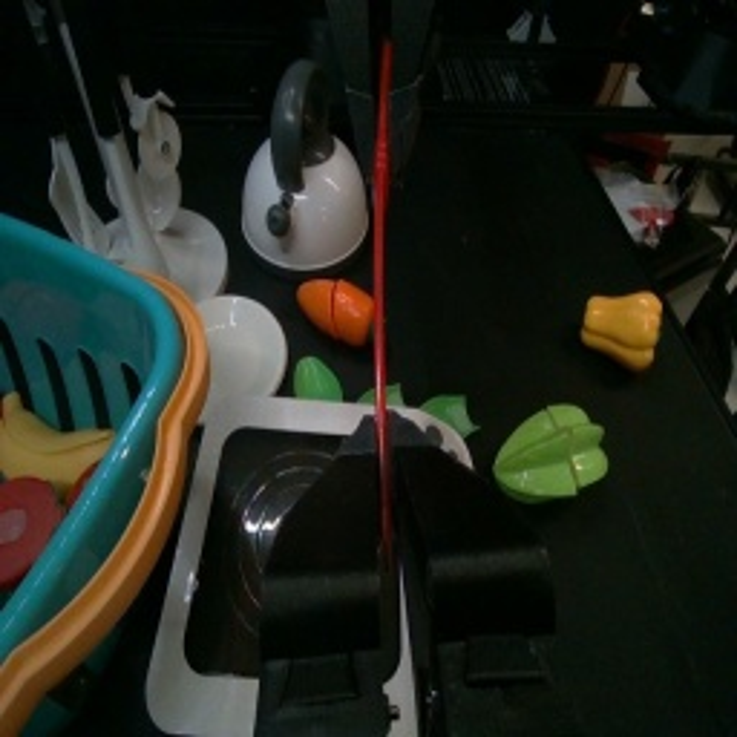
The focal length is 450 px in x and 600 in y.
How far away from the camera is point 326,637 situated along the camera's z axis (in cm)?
7.4
